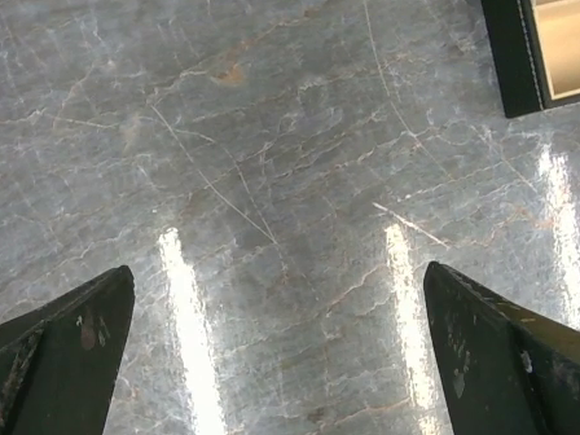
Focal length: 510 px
The camera is separated from pixel (515, 100) by 36.1 cm.
In the depth comparison of pixel (251, 303) and pixel (67, 370), the closer one is pixel (67, 370).
Along the camera's viewing axis, pixel (464, 258) is 38.1 cm out.
Seen from the camera, pixel (238, 53) lies at a depth of 35.3 cm.
The photo places pixel (438, 36) at a depth of 37.0 cm.
